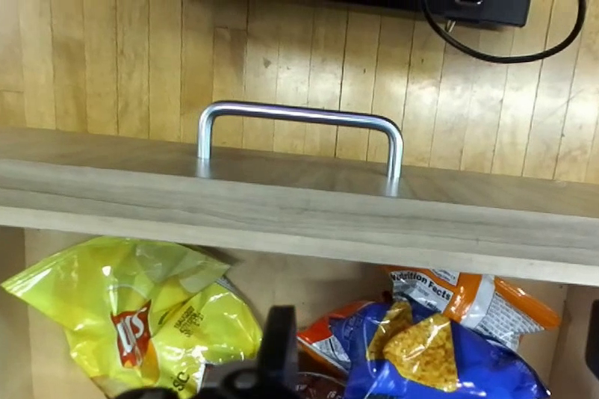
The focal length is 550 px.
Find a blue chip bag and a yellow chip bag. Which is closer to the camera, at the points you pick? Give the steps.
Blue chip bag: pixel (462, 395), depth ≈ 26.3 cm
Yellow chip bag: pixel (111, 299), depth ≈ 30.2 cm
Compare the depths: 26.3 < 30.2
Closer: blue chip bag
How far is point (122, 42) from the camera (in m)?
0.961
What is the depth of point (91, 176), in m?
0.223
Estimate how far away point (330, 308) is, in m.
0.347
